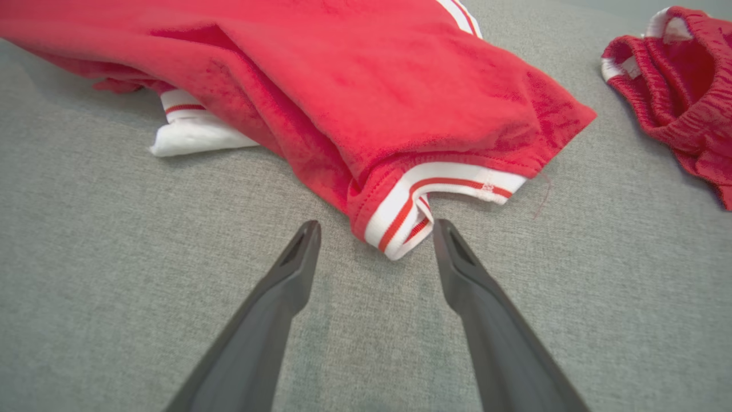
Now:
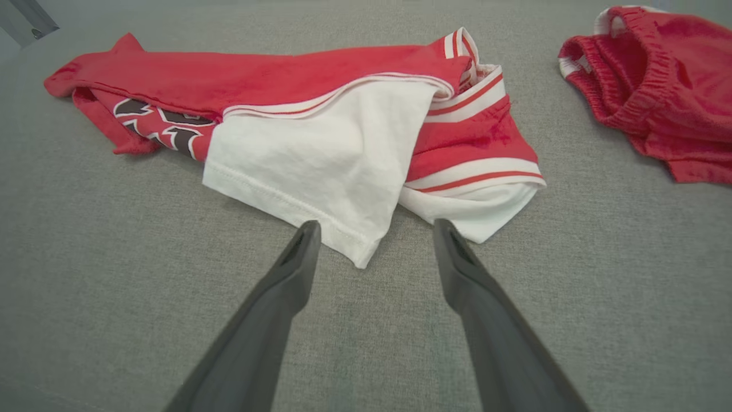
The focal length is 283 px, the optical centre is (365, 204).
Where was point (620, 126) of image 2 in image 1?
[671, 139]
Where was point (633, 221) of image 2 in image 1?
[681, 249]
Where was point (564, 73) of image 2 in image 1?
[606, 76]
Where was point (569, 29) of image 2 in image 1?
[610, 31]
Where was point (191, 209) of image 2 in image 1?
[157, 176]
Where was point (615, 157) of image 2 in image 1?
[661, 174]
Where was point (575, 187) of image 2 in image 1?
[618, 203]
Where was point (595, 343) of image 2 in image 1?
[636, 390]
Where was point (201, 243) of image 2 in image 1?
[164, 219]
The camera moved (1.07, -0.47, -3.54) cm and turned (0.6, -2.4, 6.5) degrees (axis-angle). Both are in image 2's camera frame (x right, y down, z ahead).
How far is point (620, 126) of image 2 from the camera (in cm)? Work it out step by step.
Match in image 1: (671, 139)
Lens distortion: too large to triangulate
Depth ~ 19.5 cm
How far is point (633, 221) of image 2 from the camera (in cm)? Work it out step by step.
Match in image 1: (681, 249)
Lens distortion: too large to triangulate
Depth ~ 17.5 cm
